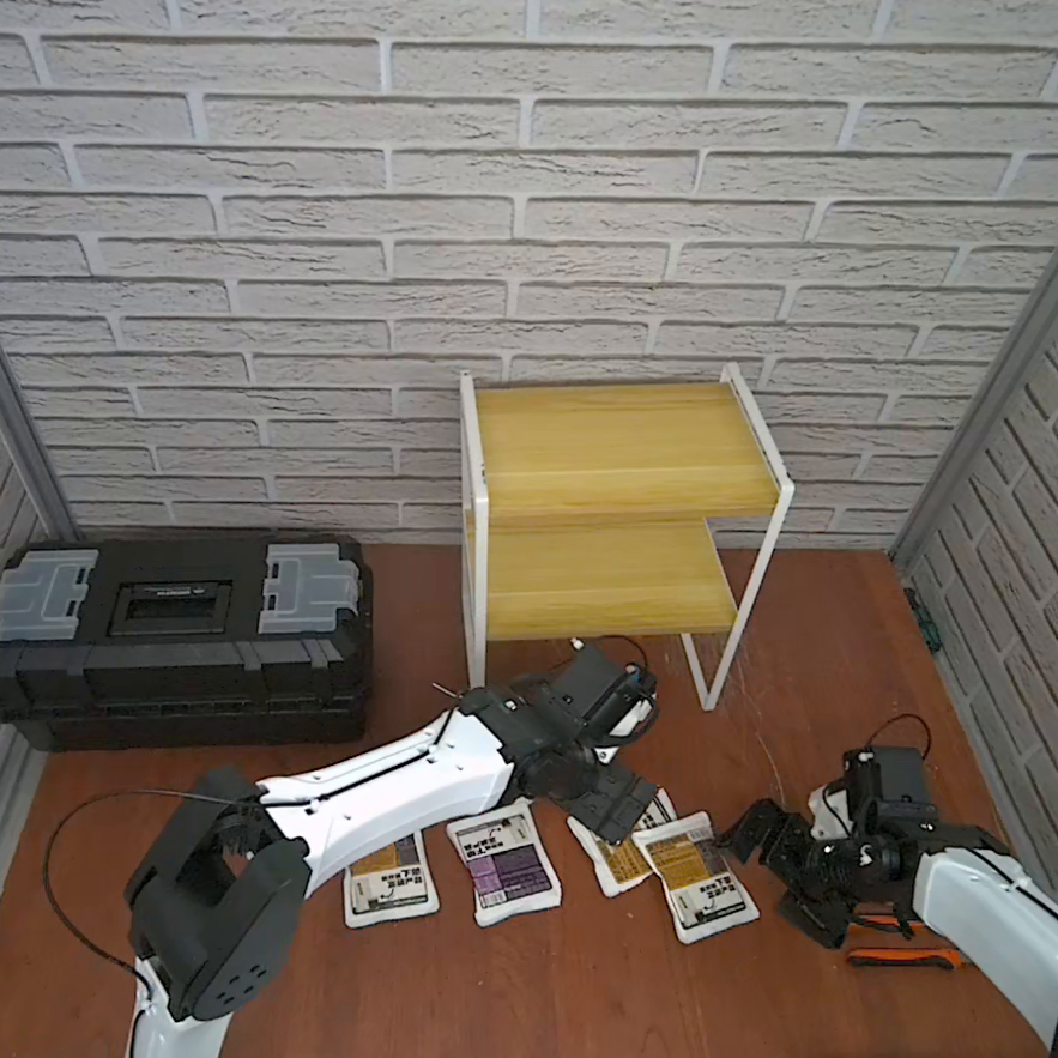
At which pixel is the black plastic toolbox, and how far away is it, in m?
(86, 641), 0.904 m
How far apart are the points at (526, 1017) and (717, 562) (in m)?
0.539
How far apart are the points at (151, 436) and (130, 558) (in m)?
0.227
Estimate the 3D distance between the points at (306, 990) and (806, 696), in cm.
68.7
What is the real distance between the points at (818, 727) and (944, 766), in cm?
14.4
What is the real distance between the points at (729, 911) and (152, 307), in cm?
91.3
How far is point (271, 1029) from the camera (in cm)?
83.4
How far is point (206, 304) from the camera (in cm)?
98.1
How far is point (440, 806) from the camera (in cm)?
58.2
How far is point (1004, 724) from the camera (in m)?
1.050
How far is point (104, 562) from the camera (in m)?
0.974
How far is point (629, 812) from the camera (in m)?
0.783
